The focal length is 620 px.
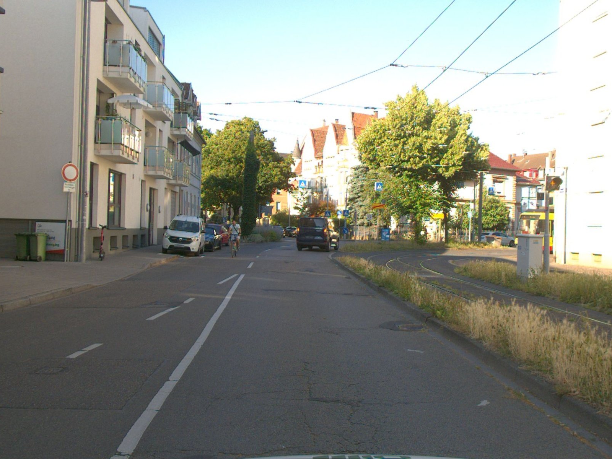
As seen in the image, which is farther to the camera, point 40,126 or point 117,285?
point 40,126

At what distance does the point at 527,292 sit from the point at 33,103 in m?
17.3

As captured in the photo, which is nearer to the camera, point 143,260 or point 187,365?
point 187,365

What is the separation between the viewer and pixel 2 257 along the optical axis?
2197 centimetres

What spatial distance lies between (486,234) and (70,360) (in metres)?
56.5

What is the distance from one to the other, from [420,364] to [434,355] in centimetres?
64

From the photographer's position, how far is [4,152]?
22.2 m

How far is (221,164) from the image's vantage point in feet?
239

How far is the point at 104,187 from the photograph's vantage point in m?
25.2

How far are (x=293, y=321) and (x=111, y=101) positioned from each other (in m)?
17.4

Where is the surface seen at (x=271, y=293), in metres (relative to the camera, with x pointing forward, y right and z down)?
(14.28, -0.79, 1.40)

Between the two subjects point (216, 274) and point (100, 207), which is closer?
point (216, 274)

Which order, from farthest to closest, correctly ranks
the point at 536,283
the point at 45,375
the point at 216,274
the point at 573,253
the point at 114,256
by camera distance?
1. the point at 573,253
2. the point at 114,256
3. the point at 216,274
4. the point at 536,283
5. the point at 45,375

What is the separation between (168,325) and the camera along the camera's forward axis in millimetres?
9773

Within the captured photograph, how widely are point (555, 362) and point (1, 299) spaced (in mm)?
10273

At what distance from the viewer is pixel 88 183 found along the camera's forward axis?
22886 millimetres

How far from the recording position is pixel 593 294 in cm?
1313

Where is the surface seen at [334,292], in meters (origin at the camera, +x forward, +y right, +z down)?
(15.11, 0.70, 1.48)

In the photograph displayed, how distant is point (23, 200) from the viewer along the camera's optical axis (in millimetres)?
22020

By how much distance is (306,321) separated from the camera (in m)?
10.3

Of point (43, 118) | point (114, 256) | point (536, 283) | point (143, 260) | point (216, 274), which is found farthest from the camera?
point (114, 256)

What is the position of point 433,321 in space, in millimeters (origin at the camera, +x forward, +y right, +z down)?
(10065, 2086, 1433)

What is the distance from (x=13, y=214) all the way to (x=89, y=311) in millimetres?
12821
